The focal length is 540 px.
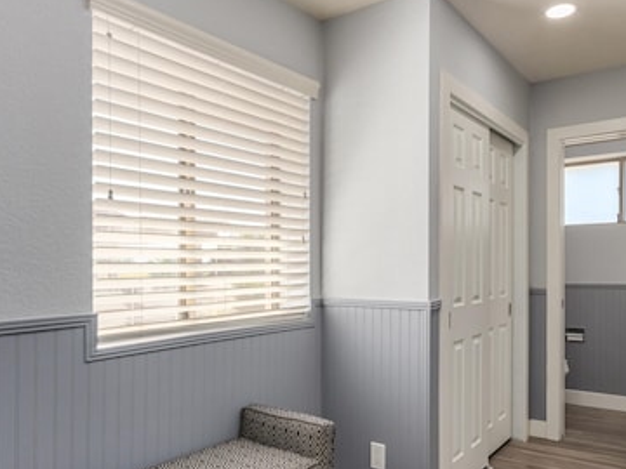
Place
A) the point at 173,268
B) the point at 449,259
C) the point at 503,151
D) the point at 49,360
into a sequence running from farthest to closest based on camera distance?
the point at 503,151 → the point at 449,259 → the point at 173,268 → the point at 49,360

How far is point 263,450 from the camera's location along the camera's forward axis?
215 cm

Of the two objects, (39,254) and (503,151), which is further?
(503,151)

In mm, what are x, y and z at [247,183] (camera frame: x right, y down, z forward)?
(-280, -225, 2464)

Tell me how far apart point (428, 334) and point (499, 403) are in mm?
1331

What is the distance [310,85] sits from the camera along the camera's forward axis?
276 cm

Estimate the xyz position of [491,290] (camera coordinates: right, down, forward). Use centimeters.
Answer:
(111, 35, 320)

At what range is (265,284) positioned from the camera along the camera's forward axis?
255 centimetres

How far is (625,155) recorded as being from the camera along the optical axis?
177 inches

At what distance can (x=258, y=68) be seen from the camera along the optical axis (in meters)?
2.50

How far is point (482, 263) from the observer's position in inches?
121

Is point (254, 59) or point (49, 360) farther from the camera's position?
point (254, 59)

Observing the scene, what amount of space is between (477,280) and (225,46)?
181 centimetres

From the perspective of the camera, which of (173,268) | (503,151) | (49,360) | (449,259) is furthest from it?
(503,151)

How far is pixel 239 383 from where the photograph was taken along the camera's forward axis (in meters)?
2.36

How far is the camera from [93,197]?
6.29 ft

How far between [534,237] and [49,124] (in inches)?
119

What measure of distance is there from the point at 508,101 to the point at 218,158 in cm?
200

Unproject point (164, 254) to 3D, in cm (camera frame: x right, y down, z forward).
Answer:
(-56, 8, 213)

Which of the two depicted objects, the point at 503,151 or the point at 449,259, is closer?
the point at 449,259

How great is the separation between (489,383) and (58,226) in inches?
99.2

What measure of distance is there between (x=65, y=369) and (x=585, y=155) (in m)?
4.51

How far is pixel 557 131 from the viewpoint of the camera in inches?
140
